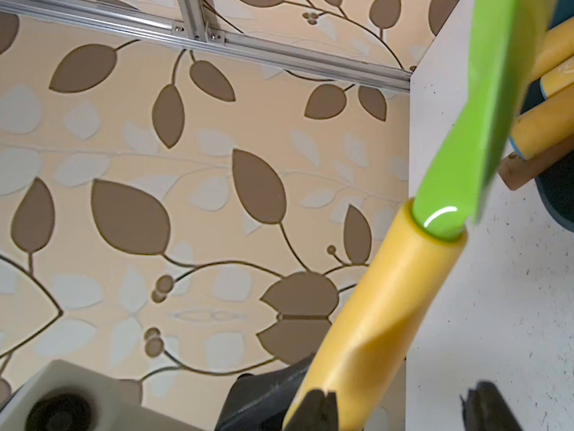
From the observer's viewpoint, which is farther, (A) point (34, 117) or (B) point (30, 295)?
(A) point (34, 117)

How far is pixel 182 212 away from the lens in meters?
0.747

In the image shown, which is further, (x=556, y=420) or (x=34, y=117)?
(x=34, y=117)

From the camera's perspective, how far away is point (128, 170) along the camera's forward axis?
2.494 ft

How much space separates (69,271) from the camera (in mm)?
727

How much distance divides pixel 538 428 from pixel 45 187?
77.9cm

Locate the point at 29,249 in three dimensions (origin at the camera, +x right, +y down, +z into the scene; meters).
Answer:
(-0.382, 0.046, 0.733)

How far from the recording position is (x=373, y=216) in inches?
29.47

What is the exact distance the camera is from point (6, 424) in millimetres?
159

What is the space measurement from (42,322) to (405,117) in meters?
0.711

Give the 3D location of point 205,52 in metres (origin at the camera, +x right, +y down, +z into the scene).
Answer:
(-0.148, -0.304, 0.808)

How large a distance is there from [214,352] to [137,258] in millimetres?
195

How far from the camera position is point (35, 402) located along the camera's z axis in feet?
0.547

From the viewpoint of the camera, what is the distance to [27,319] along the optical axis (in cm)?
71.4

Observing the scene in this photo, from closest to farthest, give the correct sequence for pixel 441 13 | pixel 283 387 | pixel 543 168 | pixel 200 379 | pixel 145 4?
pixel 283 387 < pixel 543 168 < pixel 441 13 < pixel 200 379 < pixel 145 4

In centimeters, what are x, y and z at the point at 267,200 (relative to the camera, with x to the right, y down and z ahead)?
(-2.6, -2.8, 75.4)

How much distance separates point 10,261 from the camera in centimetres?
72.9

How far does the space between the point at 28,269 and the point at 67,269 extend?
0.165ft

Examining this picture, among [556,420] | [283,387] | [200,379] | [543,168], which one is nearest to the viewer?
[283,387]

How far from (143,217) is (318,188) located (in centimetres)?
30.2

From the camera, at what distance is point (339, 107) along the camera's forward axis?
0.792m

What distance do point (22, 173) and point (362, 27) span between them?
61.2 cm
